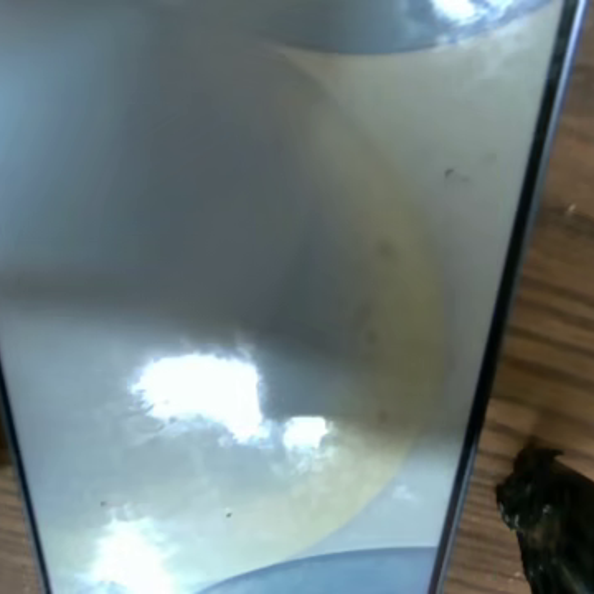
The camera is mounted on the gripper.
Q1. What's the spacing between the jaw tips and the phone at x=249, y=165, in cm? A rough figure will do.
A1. 6

